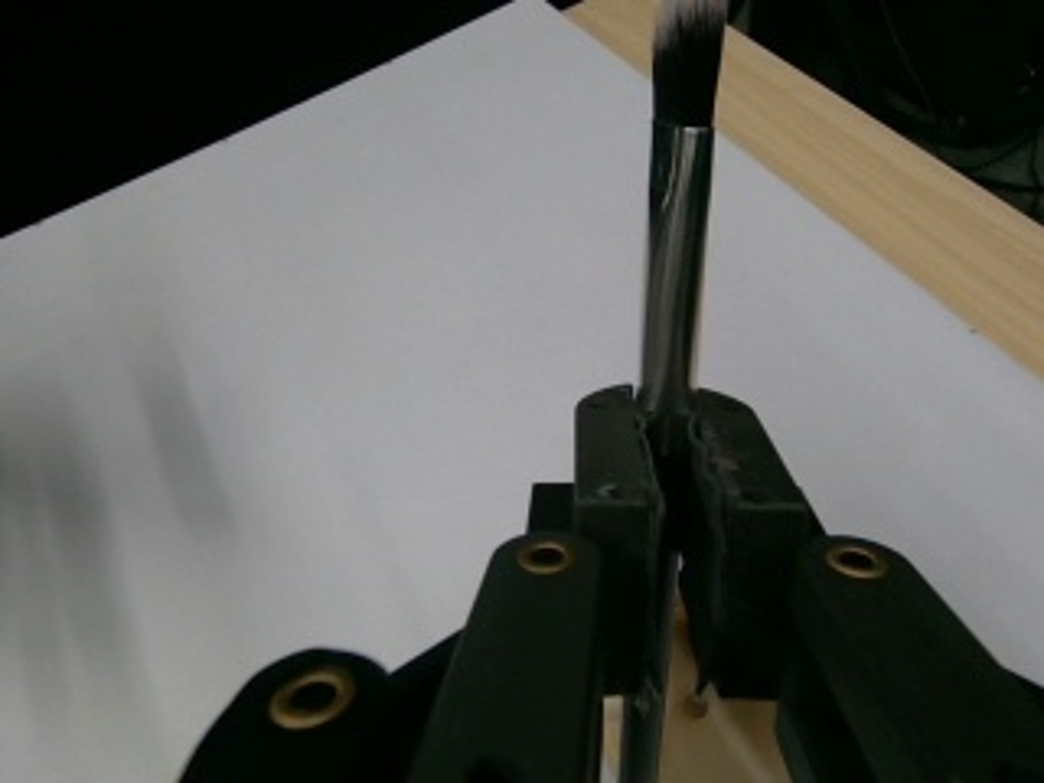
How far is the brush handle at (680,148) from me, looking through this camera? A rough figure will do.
Its depth is about 8 cm.
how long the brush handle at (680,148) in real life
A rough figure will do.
About 4 cm.
